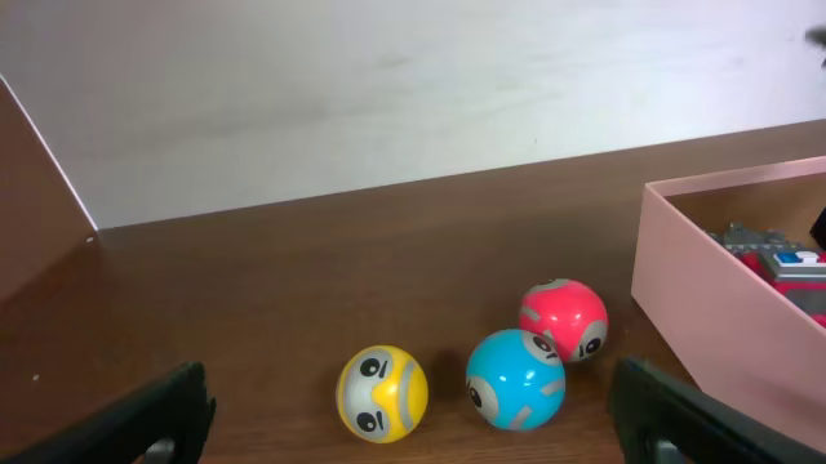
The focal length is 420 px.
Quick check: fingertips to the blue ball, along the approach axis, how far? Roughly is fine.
approximately 10 centimeters
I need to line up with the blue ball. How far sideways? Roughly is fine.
right by 6 centimeters
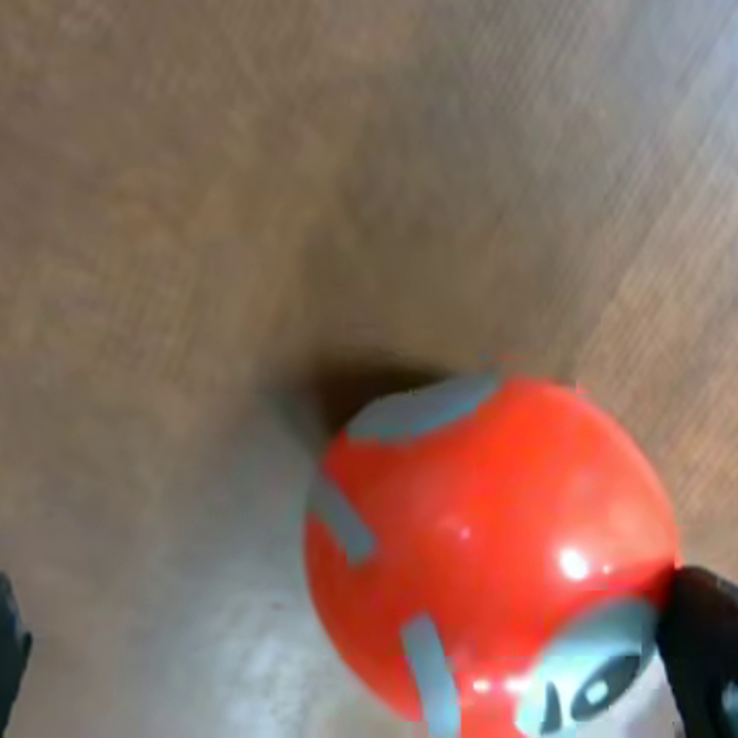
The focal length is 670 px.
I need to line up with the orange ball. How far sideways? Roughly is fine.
right by 2 centimeters
